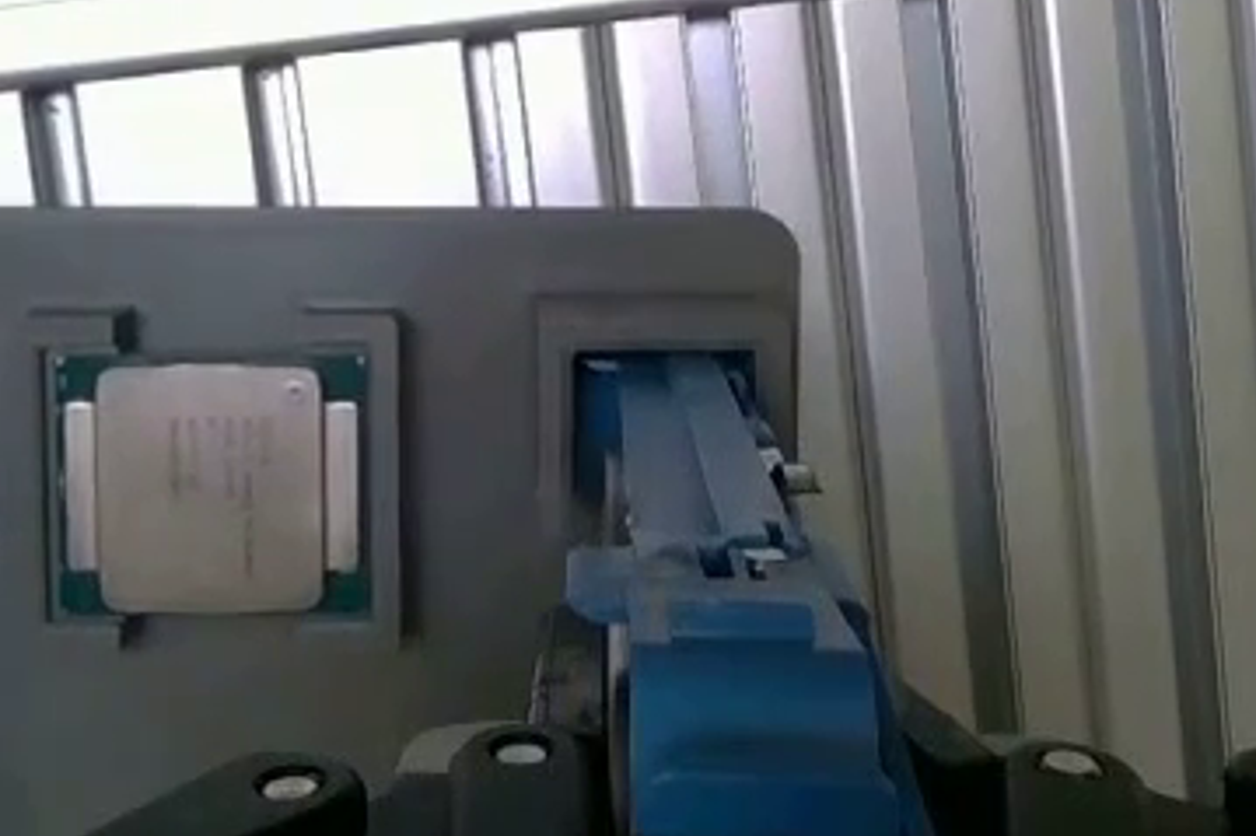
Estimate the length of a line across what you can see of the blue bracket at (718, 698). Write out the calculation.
True span ~ 2.2 cm
Edges: (629, 715), (880, 669)
Span in pixels = sqrt((880 - 629)**2 + (715 - 669)**2) = 255 px
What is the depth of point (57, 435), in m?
0.23
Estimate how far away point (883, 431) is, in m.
0.26
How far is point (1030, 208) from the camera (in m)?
0.27
